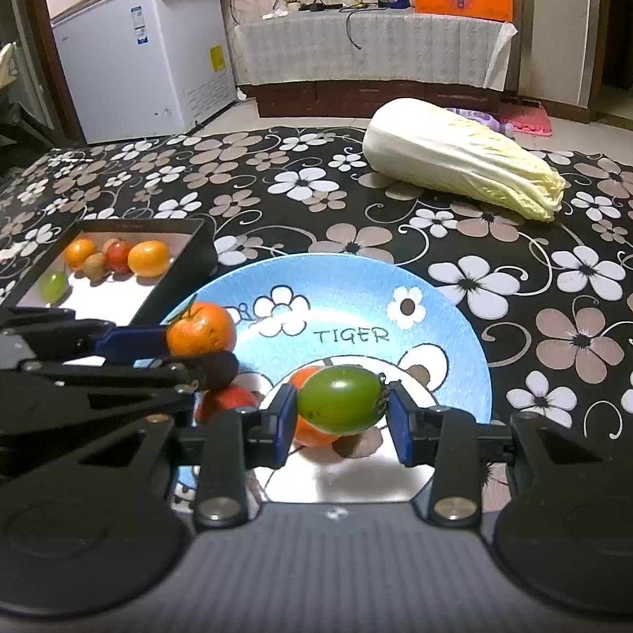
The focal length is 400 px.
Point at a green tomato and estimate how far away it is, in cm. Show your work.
Position in the image: (342, 400)
Edge pixels: (341, 365), (341, 434)
Size in the image = 434 - 365 = 69 px
Actual size ≈ 2.4 cm
Depth = focal length × actual size / size in the image = 400 × 2.4 / 69 = 13.9 cm
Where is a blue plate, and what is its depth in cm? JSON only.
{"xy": [297, 309], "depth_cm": 27.7}
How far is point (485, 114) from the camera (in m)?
1.488
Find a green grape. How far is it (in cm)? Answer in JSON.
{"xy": [53, 285], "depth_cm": 30.9}
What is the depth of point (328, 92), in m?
1.673
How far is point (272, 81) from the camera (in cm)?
169.7
